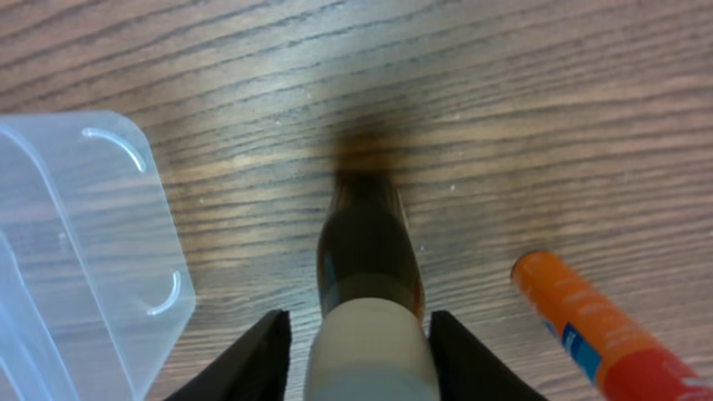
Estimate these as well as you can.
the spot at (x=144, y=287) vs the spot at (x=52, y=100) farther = The spot at (x=144, y=287).
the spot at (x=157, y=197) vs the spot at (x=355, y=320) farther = The spot at (x=157, y=197).
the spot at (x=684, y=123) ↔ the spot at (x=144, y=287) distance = 28 cm.
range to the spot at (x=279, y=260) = 19 cm.
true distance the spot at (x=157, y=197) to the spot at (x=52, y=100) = 6 cm.
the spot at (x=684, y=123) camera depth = 17 cm.
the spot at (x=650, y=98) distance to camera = 17 cm.
